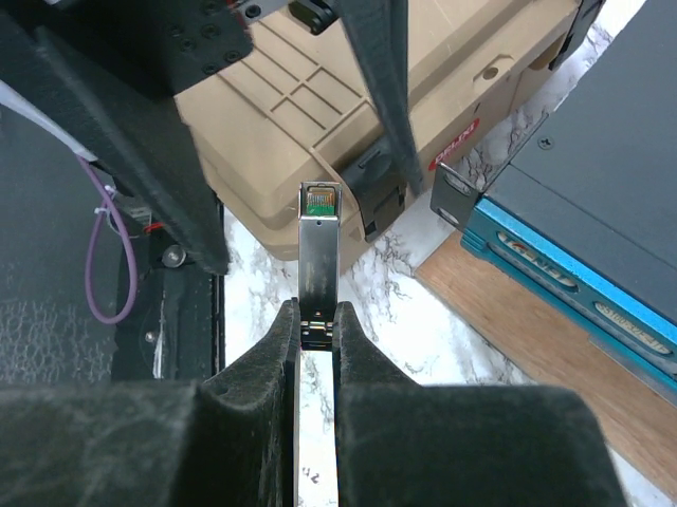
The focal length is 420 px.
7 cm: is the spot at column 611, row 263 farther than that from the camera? Yep
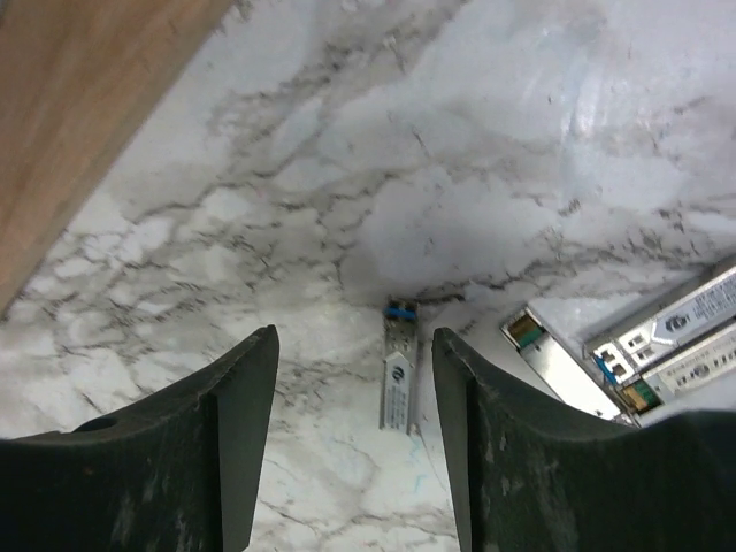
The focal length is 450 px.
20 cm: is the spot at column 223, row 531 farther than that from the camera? Nope
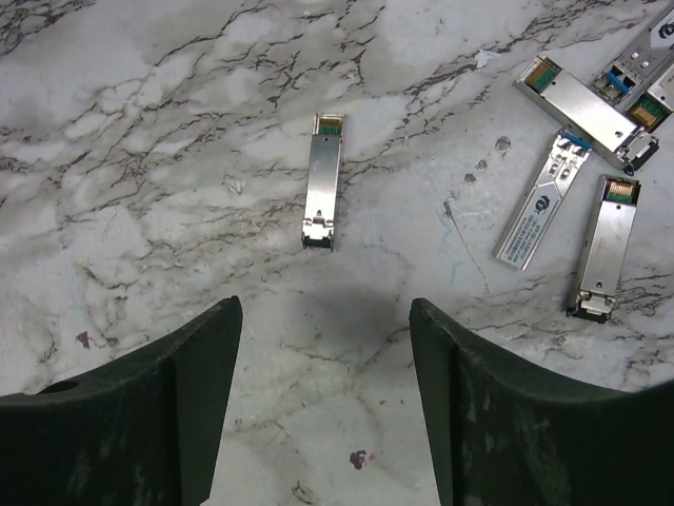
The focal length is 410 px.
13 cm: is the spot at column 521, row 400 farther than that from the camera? Nope
